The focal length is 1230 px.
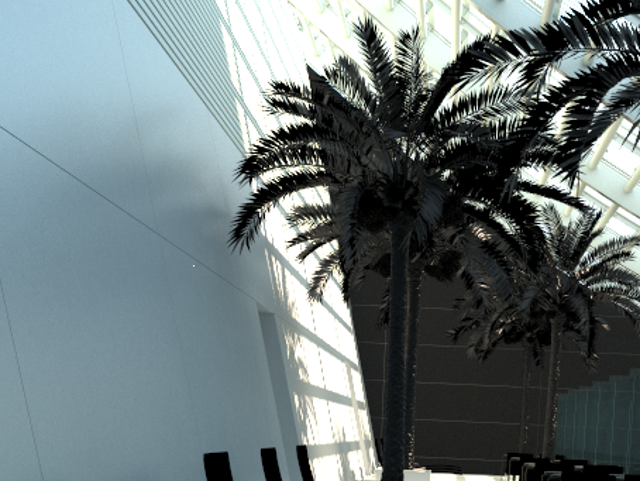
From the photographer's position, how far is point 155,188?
13412 mm

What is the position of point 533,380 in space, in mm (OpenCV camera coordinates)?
(7063, 4446, 40939)

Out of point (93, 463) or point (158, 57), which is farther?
point (158, 57)

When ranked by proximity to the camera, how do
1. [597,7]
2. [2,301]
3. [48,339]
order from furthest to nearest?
[597,7]
[48,339]
[2,301]

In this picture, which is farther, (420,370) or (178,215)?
(420,370)

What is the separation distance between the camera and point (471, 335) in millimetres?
41372

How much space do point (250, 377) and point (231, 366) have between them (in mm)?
1326

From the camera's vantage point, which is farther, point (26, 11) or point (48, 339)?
point (26, 11)

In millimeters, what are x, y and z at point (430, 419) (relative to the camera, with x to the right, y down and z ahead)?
(3640, 5787, 41091)

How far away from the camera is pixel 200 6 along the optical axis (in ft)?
65.5

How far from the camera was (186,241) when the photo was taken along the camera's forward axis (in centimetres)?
1449

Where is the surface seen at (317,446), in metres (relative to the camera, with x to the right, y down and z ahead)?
(-0.08, 3.83, 23.57)

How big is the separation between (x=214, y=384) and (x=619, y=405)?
12.4m

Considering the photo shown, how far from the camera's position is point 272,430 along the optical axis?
59.1 ft

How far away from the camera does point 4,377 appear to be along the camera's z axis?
752 cm

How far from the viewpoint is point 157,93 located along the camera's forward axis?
48.3ft

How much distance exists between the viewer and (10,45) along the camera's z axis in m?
9.42

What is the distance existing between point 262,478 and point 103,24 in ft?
20.2

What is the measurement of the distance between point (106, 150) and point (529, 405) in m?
31.1

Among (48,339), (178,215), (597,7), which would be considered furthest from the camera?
(178,215)

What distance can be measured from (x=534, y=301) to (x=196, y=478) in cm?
1869

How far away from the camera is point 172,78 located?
16.0 meters

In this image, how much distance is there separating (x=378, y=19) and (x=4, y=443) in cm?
2378
